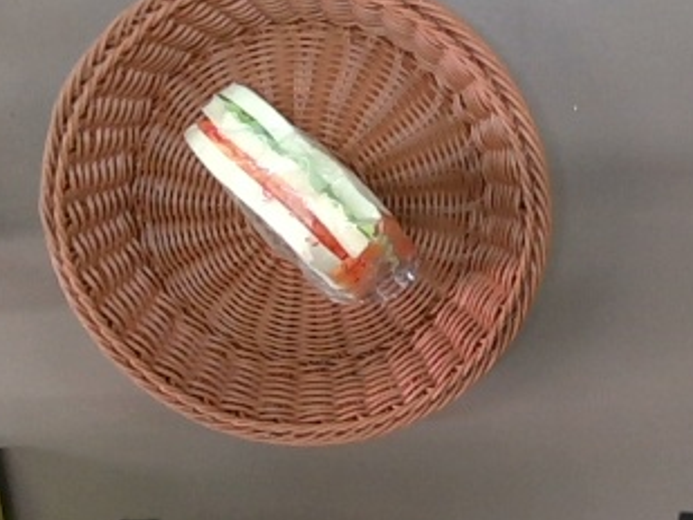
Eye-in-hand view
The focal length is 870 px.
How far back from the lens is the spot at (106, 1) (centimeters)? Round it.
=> It's roughly 55 cm from the lens.
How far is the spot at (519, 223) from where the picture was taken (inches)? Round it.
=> 20 in.
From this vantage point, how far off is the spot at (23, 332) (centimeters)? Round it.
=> Around 62 cm.
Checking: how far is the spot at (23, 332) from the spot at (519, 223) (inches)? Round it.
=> 13 in or so.
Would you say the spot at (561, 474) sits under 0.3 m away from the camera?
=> no
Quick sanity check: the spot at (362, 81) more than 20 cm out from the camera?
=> yes
